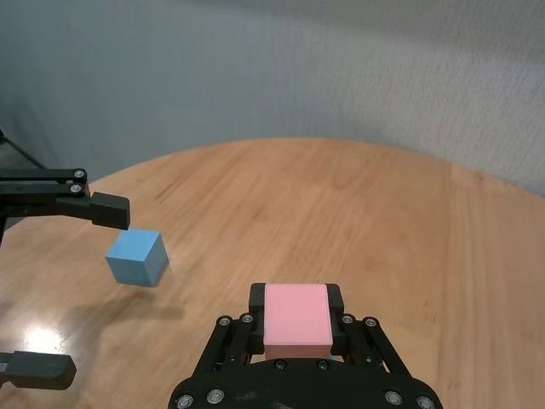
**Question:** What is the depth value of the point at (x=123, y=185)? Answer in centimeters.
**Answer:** 35.2

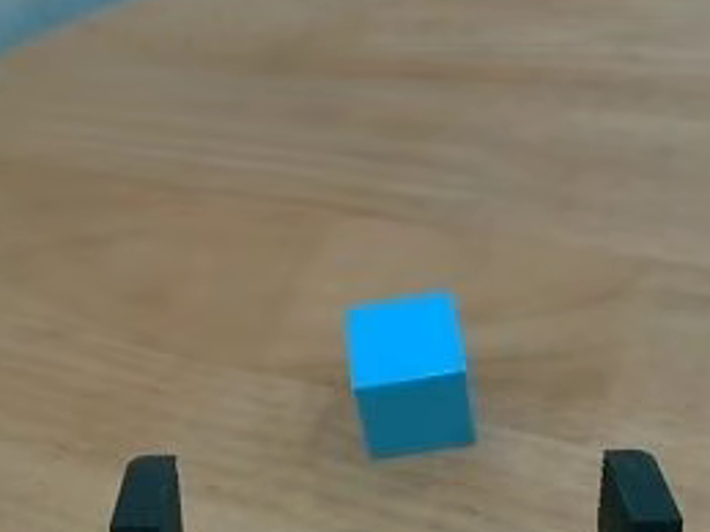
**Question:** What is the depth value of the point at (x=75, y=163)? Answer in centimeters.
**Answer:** 43.0

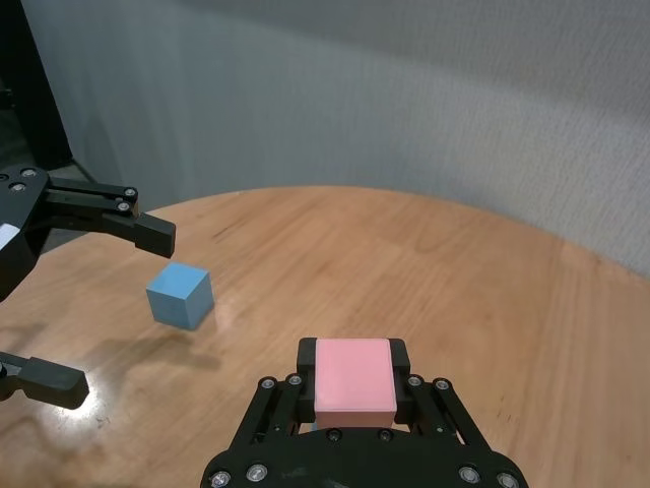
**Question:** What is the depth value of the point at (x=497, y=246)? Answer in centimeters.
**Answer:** 36.9

